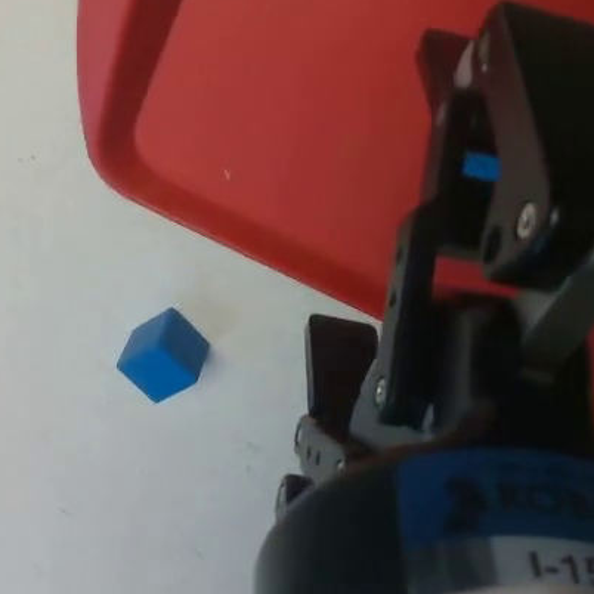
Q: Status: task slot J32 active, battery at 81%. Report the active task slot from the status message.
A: Slot J32
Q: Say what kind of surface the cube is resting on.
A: A plain, off-white flat surface
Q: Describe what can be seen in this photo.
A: A black robot gripper reaches in from the right, partly covering a red tray. A small blue cube sits beside the tray on a pale, off-white surface.
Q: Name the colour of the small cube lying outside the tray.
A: The cube is blue.
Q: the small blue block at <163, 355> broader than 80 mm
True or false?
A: False
